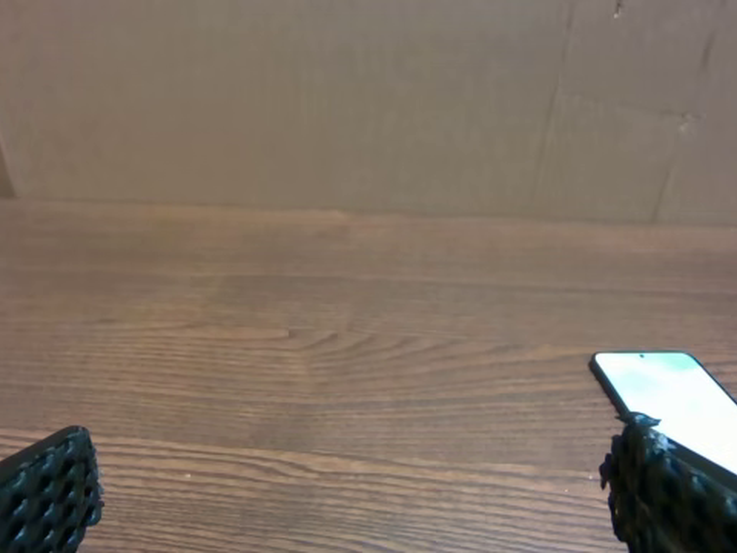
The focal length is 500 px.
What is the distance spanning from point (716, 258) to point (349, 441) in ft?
1.45

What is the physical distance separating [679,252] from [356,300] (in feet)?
1.15

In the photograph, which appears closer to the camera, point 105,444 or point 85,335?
point 105,444

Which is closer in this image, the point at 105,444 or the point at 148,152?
the point at 105,444

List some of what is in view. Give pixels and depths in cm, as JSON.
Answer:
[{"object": "brown cardboard wall", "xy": [307, 106], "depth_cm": 56.4}]

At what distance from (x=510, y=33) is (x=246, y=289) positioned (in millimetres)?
376

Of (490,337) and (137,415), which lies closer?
(137,415)

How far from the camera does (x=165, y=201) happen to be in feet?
2.06

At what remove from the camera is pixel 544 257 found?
1.715 ft

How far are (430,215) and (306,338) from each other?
0.27 metres

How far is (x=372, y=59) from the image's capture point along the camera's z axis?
0.54m

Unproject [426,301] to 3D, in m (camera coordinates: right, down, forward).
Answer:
(0.050, 0.022, 0.446)

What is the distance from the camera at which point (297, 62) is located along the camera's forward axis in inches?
21.33

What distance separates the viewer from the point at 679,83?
54.2cm

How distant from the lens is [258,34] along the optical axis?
52.9 centimetres

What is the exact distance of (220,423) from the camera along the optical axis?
31.8cm

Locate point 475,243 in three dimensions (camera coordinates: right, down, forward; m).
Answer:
(0.114, -0.036, 0.548)

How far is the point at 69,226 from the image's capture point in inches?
22.14
